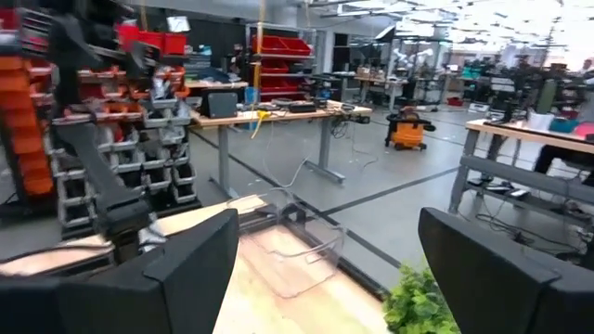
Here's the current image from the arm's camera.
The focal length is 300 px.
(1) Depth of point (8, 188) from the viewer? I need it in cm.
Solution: Approx. 215.1 cm
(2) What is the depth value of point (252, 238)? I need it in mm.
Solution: Approx. 740 mm
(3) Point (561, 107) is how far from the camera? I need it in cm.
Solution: Approx. 221.0 cm
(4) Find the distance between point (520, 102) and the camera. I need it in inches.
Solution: Approx. 95.5 in
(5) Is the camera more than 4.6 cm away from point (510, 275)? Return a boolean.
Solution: True
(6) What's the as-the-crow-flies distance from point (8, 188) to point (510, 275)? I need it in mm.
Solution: Approx. 2999 mm
